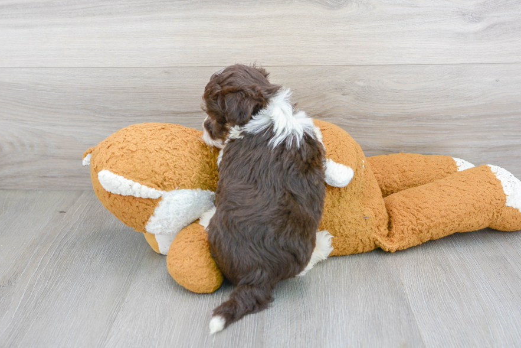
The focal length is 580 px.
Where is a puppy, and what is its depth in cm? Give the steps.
Pixel: (259, 187)
Edge pixels: (259, 69), (262, 308)
Apparent size = √((262 - 259)² + (308 - 69)²) = 239 px
True size ≈ 28.0 cm
Depth = focal length · true size / apparent size = 580 · 28.0 / 239 = 67.9 cm
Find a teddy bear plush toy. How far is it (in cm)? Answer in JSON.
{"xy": [351, 212], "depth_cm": 77.3}
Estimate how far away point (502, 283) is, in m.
0.727
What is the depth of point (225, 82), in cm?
68.2
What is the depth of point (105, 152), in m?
0.714
